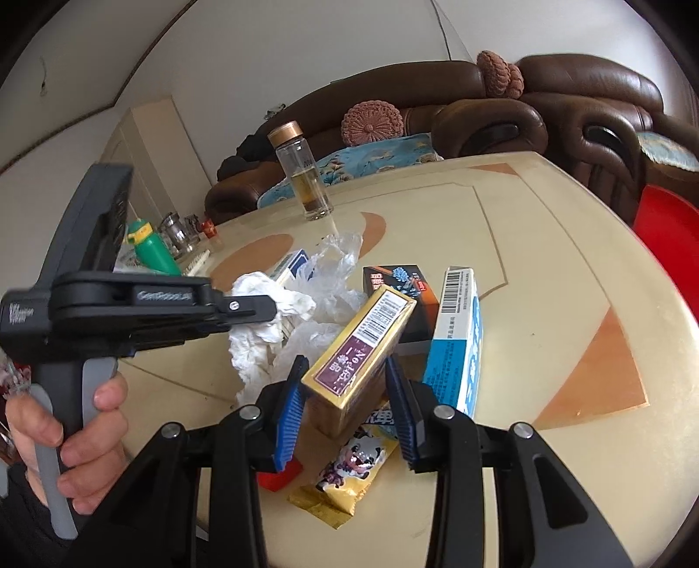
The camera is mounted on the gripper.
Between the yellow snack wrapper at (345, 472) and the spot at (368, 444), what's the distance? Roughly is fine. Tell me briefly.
~2 centimetres
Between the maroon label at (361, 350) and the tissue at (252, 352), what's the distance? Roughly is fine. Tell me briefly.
~10 centimetres
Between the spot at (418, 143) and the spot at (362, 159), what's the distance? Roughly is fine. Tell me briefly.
~27 centimetres
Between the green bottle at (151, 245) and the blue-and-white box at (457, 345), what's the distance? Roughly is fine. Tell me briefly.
~70 centimetres
